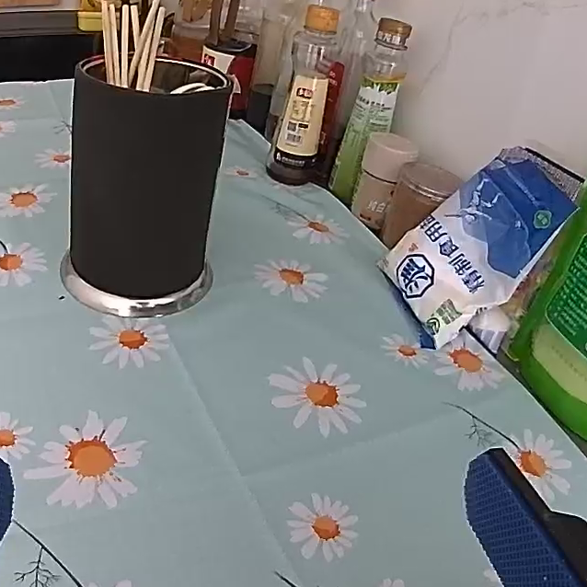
- breadth of the black holder near 145,150: 0.097 m
